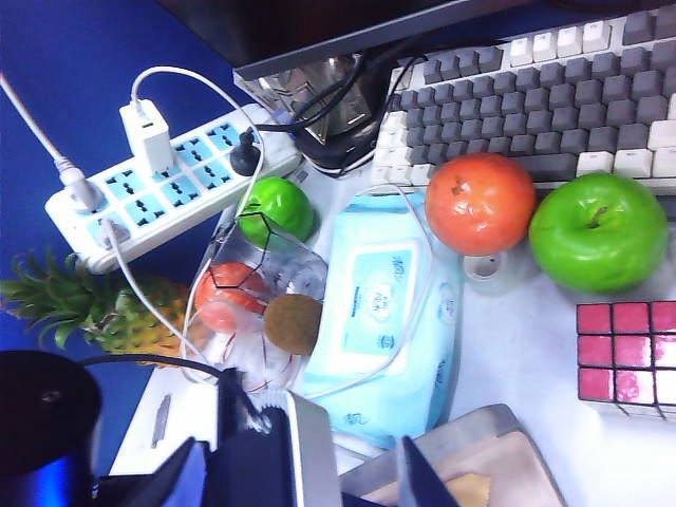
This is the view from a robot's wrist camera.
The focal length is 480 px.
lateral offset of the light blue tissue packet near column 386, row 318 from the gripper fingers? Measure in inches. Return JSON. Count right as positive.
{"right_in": 1.5}
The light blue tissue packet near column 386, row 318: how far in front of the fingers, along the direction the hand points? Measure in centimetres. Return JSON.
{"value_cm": 24.3}
